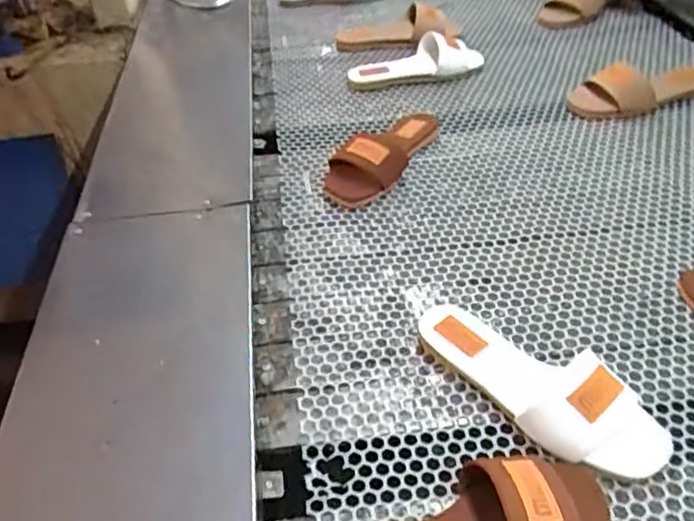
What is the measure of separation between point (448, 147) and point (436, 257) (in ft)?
0.865

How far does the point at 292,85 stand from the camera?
46.20 inches

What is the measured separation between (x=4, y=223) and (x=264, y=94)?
0.761 m

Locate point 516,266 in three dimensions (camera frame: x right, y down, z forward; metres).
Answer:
(0.207, 0.008, 0.767)

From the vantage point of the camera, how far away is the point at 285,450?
594 millimetres

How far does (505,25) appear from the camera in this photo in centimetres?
130.2

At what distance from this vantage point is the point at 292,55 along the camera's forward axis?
129.5 centimetres

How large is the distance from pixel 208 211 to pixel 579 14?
0.891 metres

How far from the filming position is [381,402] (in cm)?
62.4

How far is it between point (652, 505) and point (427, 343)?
249 millimetres

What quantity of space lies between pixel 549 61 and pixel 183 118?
695 mm

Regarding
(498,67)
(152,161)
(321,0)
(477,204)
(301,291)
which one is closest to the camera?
(301,291)

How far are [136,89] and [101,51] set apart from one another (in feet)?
0.554

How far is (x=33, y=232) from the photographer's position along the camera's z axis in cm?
148.6

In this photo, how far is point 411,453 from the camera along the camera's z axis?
58.1 cm

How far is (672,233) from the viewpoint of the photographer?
31.17 inches

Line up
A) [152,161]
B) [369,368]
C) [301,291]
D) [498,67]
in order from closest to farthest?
1. [369,368]
2. [301,291]
3. [152,161]
4. [498,67]

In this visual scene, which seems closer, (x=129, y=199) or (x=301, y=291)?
(x=301, y=291)

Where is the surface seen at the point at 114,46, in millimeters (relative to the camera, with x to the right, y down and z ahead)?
(-493, -454, 1328)

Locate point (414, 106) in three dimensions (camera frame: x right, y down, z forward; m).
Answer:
(0.117, -0.265, 1.077)

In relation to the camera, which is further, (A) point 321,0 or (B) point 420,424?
(A) point 321,0

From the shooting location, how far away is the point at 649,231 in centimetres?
79.7

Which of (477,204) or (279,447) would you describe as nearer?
(279,447)
